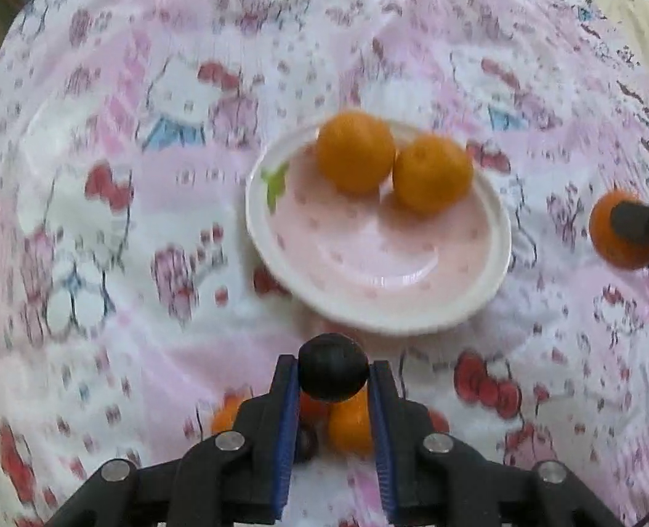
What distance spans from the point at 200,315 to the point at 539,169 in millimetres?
326

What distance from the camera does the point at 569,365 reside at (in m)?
0.23

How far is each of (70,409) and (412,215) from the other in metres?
0.28

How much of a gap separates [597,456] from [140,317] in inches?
13.10

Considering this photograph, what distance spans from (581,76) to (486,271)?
17.35 inches

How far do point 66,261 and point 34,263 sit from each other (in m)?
0.03

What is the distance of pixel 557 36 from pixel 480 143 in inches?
15.68

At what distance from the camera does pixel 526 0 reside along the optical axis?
0.50m

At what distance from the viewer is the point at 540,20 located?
0.48 m

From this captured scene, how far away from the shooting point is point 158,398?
0.20m

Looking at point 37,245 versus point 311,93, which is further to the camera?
point 311,93

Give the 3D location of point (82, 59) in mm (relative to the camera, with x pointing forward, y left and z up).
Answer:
(288, 247, 210)

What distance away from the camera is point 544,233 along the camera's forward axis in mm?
293

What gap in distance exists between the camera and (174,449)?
18.7cm

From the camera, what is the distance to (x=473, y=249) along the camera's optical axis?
0.28m

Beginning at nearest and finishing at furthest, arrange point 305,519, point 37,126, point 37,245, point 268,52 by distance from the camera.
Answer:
1. point 305,519
2. point 37,245
3. point 37,126
4. point 268,52

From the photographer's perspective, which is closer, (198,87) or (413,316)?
(413,316)

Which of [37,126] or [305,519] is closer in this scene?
[305,519]

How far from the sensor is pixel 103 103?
27.4 cm

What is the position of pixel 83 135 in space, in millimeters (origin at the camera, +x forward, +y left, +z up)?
(256, 200, 108)

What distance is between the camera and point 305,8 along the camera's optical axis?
1.304ft

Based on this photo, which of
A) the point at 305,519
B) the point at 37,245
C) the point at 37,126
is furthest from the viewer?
the point at 37,126

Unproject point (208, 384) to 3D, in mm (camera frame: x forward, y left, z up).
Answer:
(213, 70, -72)
